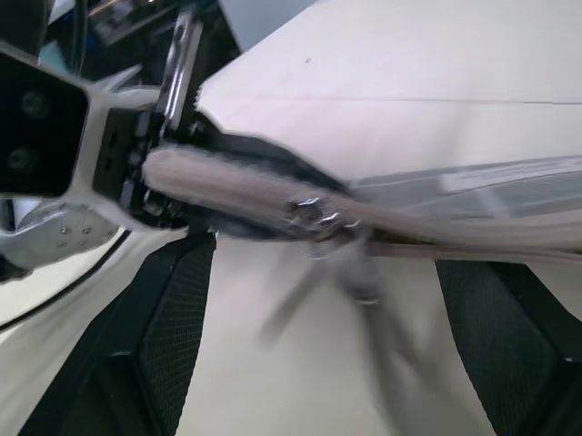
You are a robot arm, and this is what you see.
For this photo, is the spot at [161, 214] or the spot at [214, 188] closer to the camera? The spot at [214, 188].
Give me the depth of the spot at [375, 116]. Approximately 29.2cm.
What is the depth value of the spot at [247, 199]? Approximately 7.8cm.
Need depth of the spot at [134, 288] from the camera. Approximately 6.7cm.
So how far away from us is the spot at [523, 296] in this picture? Approximately 6.4cm.
